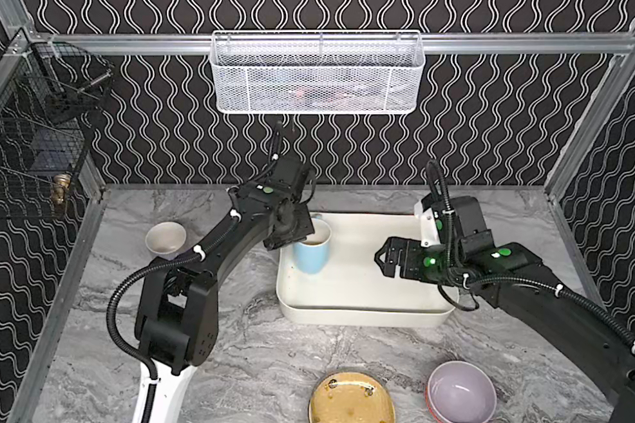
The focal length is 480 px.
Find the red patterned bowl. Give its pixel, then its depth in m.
(440, 420), 0.803 m
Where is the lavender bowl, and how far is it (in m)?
(461, 394), 0.857 m
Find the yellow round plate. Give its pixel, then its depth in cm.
(352, 415), 84.7 cm
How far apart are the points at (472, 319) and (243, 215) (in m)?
0.572
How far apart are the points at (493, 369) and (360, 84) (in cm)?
61.8
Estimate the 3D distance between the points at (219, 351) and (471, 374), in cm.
47.1
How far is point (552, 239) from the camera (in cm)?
112.3
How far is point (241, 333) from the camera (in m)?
0.975
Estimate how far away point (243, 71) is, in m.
0.867
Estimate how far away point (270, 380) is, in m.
0.912
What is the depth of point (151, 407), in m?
0.623
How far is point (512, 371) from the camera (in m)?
0.922
